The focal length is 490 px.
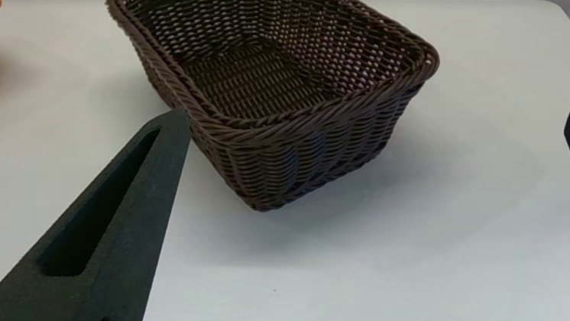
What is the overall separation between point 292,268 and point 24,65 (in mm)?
416

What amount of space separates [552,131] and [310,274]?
0.26m

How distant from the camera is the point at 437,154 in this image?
1.317 feet

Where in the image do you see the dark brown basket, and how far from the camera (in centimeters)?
[276, 69], 50.5 centimeters

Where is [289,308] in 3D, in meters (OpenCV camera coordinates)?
(0.003, 0.090, 0.306)

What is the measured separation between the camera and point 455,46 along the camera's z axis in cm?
53.3

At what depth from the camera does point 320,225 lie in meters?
0.35

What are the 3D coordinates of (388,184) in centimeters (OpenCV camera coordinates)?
(8.1, 1.9, 38.0)

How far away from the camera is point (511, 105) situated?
444 mm

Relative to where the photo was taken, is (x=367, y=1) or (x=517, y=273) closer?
(x=517, y=273)

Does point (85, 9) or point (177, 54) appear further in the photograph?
point (85, 9)

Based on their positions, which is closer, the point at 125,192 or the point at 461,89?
the point at 125,192

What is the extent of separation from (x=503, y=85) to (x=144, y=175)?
0.45m

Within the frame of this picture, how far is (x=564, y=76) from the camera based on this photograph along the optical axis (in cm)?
47.5

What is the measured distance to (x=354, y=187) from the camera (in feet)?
1.25

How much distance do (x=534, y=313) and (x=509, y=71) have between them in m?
0.28

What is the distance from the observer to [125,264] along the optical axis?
0.09 metres

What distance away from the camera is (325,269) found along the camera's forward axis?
1.066ft
